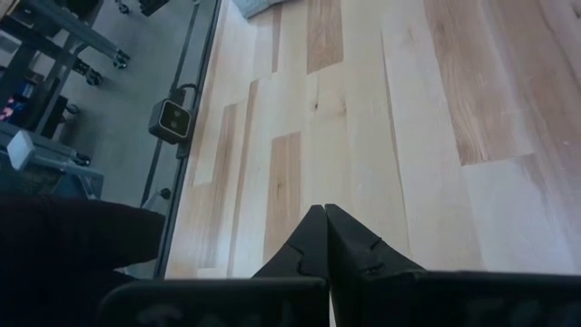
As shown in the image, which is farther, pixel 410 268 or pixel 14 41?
pixel 14 41

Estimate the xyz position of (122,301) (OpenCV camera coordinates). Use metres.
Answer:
(-0.020, 0.016, 0.035)

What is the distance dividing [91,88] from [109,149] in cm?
142.0

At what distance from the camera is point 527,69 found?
216mm

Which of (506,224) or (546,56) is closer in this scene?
(506,224)

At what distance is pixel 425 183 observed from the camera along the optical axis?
223 mm

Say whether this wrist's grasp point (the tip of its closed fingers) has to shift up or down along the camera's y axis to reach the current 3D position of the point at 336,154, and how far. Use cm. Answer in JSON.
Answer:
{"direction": "up", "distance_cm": 2.8}

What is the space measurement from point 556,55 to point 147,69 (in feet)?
10.346

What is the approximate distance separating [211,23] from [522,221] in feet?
1.756

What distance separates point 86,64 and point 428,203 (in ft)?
14.162

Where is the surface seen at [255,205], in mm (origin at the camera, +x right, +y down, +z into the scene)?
(-37, 42, 305)

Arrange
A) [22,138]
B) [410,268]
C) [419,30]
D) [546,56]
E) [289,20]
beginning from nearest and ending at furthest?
[410,268] < [546,56] < [419,30] < [289,20] < [22,138]

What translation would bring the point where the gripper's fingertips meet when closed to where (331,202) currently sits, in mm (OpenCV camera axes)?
(25, 14, 151)

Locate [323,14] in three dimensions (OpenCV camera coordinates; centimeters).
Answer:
(4.1, -18.9, 36.7)

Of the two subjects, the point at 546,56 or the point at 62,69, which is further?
the point at 62,69

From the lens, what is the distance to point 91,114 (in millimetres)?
3143

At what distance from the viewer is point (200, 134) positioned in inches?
16.10

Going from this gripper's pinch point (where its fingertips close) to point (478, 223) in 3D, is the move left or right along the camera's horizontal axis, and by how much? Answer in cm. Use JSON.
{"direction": "right", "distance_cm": 11.5}

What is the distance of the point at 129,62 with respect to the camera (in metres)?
3.144

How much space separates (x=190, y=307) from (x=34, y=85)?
4042 mm

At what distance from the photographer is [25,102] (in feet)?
9.502

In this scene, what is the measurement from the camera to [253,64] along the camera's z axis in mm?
406

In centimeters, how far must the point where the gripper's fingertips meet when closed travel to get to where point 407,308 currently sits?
6.6

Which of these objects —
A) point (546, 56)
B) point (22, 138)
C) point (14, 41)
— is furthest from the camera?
point (14, 41)

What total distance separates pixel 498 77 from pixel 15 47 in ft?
13.375

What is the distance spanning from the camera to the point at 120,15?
12.795 feet

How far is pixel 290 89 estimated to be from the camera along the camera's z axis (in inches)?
13.64
